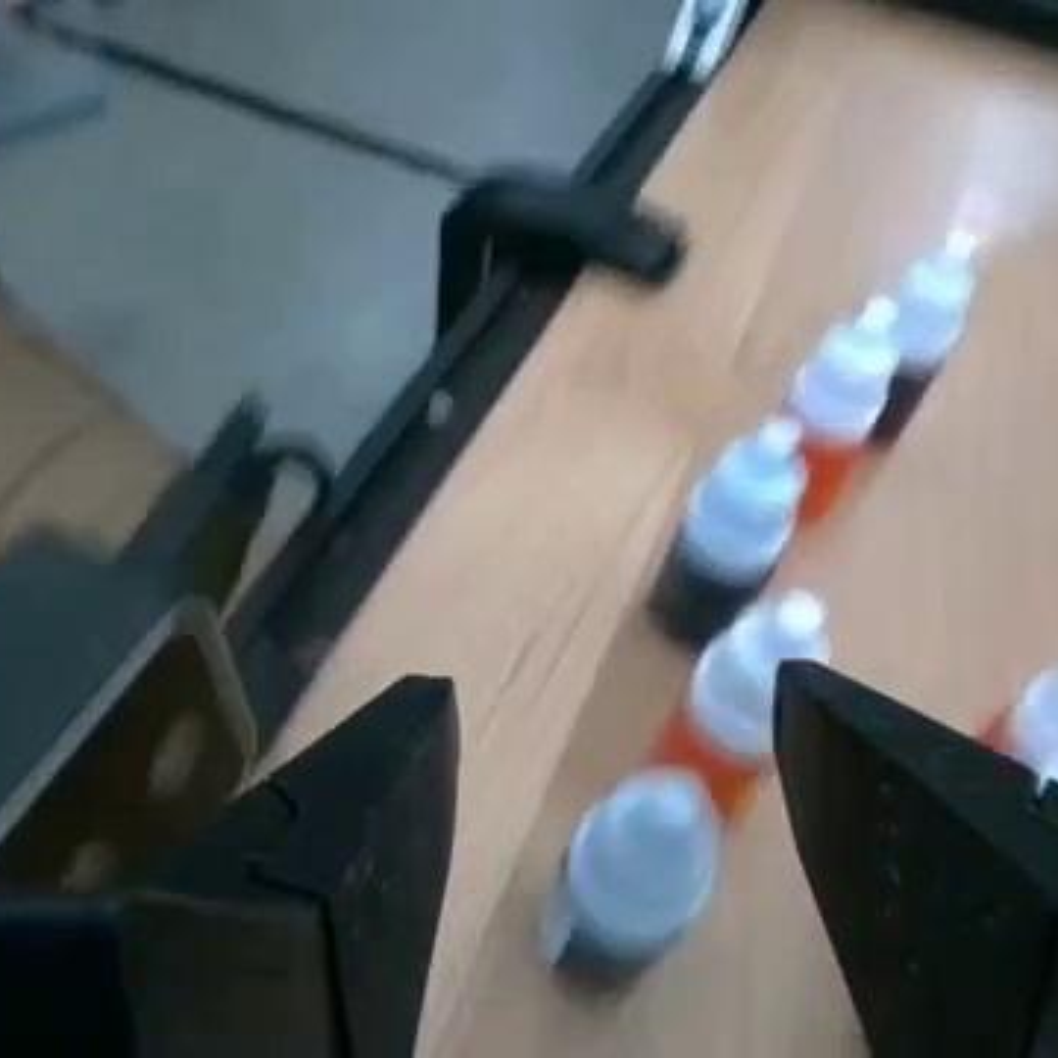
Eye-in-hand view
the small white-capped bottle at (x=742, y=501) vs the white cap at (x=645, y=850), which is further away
Between the small white-capped bottle at (x=742, y=501) and the white cap at (x=645, y=850), the more distant from the lens is the small white-capped bottle.
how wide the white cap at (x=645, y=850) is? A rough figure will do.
The true width of the white cap at (x=645, y=850) is 2 centimeters.
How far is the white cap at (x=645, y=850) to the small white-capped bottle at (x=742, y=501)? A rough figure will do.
The real-world distance between the white cap at (x=645, y=850) and the small white-capped bottle at (x=742, y=501) is approximately 6 centimeters.
